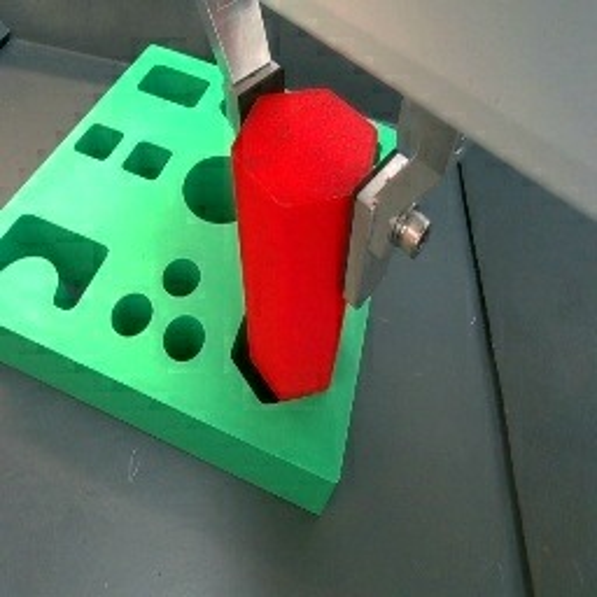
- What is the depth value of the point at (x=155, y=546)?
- 19.5cm.
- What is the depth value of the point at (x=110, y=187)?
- 24.2cm.
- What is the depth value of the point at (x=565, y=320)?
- 24.0cm.
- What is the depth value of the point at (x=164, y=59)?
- 32.1cm.
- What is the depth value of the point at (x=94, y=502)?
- 20.1cm.
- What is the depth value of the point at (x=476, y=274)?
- 31.1cm.
